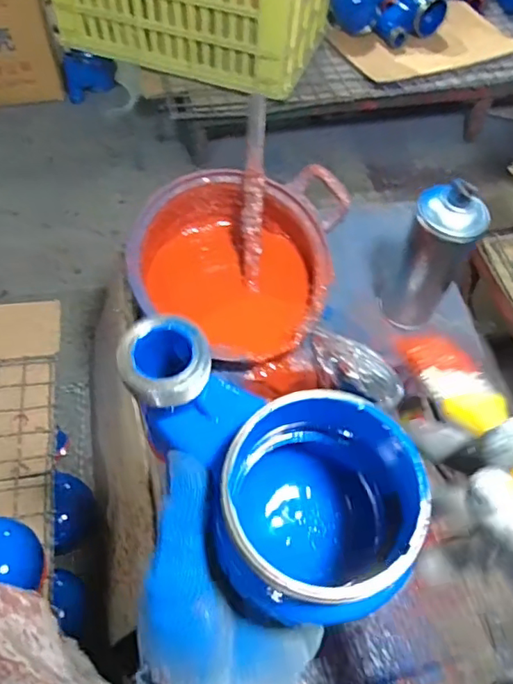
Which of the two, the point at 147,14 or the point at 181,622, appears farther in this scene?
the point at 147,14

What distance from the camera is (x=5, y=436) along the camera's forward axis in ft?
2.290

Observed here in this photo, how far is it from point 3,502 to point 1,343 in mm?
244

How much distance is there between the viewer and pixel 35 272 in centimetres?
101.6

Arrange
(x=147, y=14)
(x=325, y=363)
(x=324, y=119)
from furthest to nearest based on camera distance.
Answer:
(x=324, y=119) → (x=147, y=14) → (x=325, y=363)

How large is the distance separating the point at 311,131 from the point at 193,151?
0.966ft

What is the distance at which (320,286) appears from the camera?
0.562 metres

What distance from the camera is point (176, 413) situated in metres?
0.259

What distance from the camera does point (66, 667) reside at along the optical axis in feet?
1.289

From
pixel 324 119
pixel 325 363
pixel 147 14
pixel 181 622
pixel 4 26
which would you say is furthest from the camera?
pixel 324 119

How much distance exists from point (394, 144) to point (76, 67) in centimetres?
76.4

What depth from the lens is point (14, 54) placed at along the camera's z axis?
3.869 feet

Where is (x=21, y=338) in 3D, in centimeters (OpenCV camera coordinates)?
(-34.2, -0.5, 79.0)

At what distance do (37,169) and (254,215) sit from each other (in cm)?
78.2

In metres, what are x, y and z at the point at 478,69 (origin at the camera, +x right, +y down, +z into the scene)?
(0.482, -0.590, 1.177)

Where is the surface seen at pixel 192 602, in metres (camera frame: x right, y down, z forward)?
(-0.027, 0.112, 0.234)

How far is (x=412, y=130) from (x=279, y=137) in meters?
0.326

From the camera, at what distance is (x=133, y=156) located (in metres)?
1.206

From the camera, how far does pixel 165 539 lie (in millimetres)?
239

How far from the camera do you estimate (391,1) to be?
1.250 meters

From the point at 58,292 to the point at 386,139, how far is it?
0.815m

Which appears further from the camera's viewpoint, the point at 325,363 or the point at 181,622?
the point at 325,363
